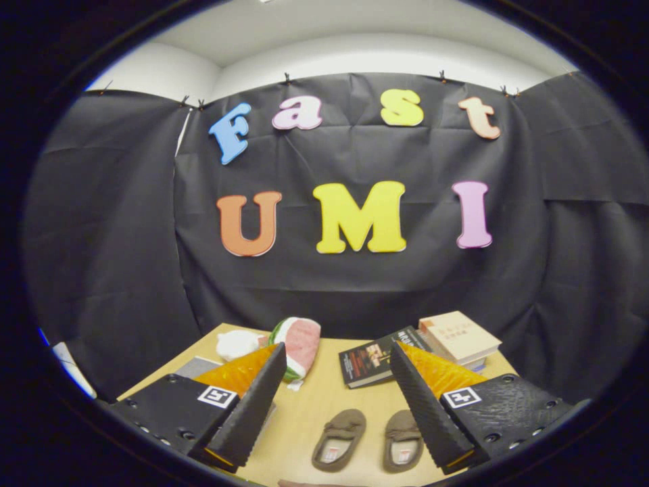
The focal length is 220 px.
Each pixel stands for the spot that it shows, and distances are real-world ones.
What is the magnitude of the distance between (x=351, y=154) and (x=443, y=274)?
2.171 ft

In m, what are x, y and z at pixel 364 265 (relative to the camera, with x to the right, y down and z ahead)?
(0.150, 0.096, 0.821)

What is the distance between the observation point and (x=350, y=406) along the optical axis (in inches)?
15.67

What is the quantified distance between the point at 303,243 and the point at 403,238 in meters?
0.393

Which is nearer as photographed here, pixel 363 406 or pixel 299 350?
pixel 363 406

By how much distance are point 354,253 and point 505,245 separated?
0.648 meters

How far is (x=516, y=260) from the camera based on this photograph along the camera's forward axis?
0.655 meters

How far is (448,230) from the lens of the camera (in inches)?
28.63

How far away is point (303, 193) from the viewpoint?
87.2cm

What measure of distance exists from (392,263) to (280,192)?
56.4 centimetres

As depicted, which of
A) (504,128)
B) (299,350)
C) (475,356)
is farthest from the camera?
(504,128)

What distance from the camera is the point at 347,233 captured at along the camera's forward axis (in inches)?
32.81

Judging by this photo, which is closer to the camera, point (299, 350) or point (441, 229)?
point (299, 350)

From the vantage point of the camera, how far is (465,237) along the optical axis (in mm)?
710

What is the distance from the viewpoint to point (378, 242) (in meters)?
0.806

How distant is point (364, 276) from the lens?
32.28 inches

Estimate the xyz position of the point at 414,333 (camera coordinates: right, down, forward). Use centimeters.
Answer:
(25.6, 30.4, 54.7)

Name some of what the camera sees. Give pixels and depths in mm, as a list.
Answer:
- light wooden table (320, 399): 433 mm
